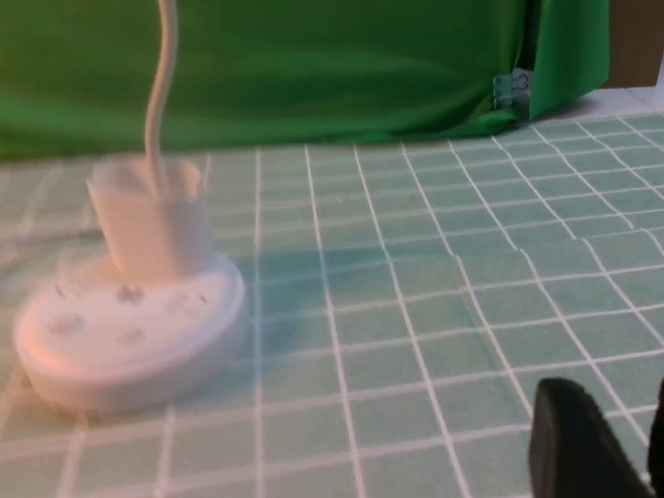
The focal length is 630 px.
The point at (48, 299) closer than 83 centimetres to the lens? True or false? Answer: true
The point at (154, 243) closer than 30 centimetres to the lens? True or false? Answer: false
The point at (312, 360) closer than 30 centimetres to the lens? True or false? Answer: false
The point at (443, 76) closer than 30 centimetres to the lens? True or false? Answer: false
